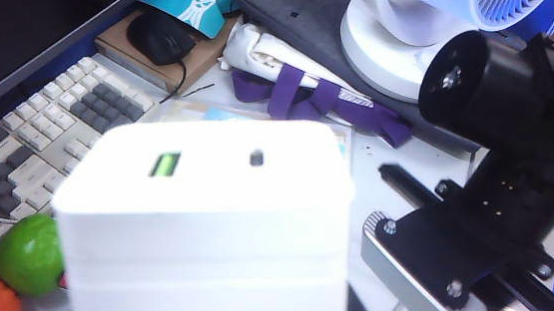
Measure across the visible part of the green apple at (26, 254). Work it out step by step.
Physical span ≈ 7.3 cm
Edge pixels: (20, 222), (34, 295)
Span in pixels = √((34 − 20)² + (295 − 222)²) = 74 px
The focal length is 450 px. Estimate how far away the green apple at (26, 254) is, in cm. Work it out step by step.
Depth = focal length × physical span / span in pixels = 450 × 7.3 / 74 = 44.4 cm
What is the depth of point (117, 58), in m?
0.718
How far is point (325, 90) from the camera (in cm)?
62.9
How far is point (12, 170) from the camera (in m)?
0.537
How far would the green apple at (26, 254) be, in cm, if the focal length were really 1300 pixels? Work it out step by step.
Depth = focal length × physical span / span in pixels = 1300 × 7.3 / 74 = 128.2 cm
